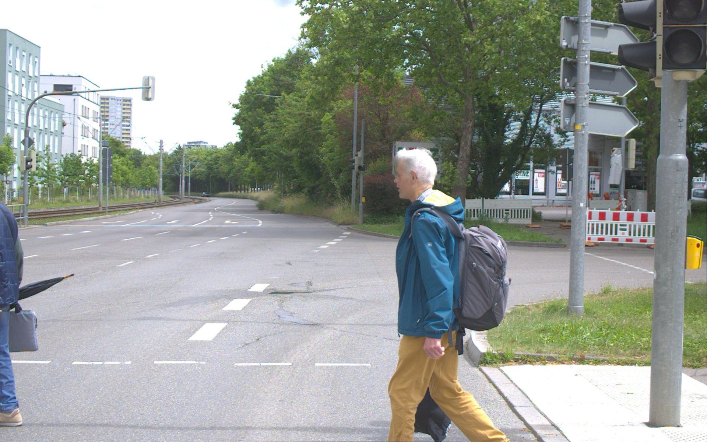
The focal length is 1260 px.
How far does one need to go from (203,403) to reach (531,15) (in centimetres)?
3425

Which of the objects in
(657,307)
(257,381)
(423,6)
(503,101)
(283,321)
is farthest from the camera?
(503,101)

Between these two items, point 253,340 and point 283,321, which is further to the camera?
point 283,321

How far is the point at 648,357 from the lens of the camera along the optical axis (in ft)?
36.8

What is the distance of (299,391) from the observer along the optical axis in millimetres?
9746

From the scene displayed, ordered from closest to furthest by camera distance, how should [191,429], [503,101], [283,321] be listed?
1. [191,429]
2. [283,321]
3. [503,101]

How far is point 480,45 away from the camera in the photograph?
4670 cm

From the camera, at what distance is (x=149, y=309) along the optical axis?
15.7 metres

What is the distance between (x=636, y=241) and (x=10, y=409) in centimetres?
3021

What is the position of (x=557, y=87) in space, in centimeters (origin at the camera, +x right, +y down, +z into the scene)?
(735, -455, 4496)

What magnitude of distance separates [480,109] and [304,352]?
3545 centimetres

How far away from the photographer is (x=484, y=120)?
46.7m

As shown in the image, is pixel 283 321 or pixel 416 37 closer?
pixel 283 321

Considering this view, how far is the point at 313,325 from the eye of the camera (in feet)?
47.2

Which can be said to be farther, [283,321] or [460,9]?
[460,9]

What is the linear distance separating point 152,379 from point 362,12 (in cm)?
3253

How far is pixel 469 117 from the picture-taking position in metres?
52.5

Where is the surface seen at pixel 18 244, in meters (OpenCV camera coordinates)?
(-2.07, 0.17, 7.85)

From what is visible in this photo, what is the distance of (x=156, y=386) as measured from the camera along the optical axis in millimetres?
9915

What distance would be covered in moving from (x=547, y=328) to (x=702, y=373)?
7.43ft

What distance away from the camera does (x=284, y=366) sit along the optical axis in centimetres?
1119

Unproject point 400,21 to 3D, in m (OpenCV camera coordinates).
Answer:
(1.75, -6.92, 45.16)

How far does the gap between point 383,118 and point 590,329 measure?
46.7m
